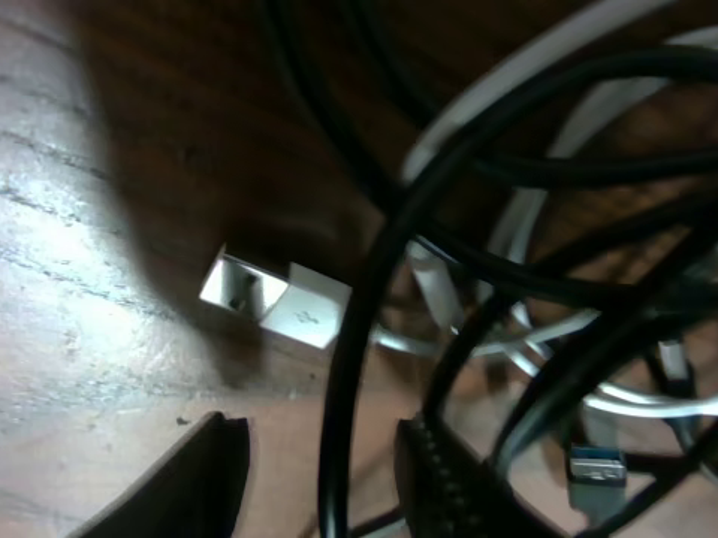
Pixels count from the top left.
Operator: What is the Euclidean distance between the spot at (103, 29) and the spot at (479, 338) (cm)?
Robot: 8.1 centimeters
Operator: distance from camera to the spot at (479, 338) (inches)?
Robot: 3.8 inches
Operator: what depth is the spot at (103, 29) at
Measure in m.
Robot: 0.062 meters
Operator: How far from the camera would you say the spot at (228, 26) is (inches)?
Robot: 2.6 inches
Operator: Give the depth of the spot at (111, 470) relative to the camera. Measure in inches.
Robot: 4.2 inches
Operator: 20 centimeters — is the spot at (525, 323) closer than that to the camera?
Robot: yes
